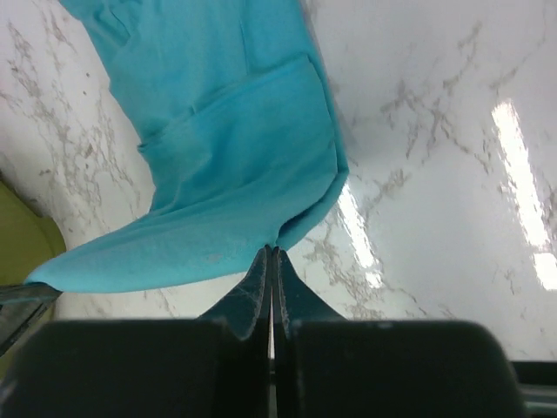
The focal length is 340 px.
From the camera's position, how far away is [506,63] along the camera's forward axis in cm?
20.5

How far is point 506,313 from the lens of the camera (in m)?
0.251

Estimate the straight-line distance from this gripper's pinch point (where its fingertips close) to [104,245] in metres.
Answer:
0.132

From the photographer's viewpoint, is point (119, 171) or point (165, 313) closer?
point (119, 171)

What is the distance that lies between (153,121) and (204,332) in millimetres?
349

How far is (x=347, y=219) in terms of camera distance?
11.31 inches

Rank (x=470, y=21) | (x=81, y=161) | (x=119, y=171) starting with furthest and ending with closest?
(x=81, y=161) > (x=119, y=171) > (x=470, y=21)

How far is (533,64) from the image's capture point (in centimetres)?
19.9

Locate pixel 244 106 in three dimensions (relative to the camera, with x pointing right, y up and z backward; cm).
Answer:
(-2.7, 8.8, -28.9)

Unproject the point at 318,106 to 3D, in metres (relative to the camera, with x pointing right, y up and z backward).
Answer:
(0.032, 0.079, -0.262)

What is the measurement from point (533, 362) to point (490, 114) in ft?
0.615

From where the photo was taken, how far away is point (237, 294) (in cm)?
9.5

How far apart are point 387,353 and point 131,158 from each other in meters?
0.407

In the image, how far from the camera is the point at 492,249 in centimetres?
24.1

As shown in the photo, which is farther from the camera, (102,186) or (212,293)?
(102,186)

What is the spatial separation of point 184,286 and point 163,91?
0.744 ft

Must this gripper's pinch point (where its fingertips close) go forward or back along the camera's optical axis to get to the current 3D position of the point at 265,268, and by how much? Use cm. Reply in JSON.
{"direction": "back", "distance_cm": 3.1}

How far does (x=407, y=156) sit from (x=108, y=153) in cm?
34.0

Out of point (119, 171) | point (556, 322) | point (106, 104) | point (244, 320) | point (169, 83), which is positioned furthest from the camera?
point (119, 171)

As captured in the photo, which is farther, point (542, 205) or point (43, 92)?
point (43, 92)

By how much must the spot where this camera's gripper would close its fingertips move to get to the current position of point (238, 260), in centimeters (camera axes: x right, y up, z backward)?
(-1.6, -0.3, -1.2)

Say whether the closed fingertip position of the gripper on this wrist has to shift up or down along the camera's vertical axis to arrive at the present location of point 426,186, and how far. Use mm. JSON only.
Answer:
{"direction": "up", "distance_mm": 38}

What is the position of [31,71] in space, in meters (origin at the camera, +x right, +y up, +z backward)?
(-0.312, 0.176, -0.429)

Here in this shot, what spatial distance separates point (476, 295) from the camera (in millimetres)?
256

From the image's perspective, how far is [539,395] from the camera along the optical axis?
0.853 ft

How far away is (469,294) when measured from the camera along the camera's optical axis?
0.259 meters

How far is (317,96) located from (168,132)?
0.522 ft
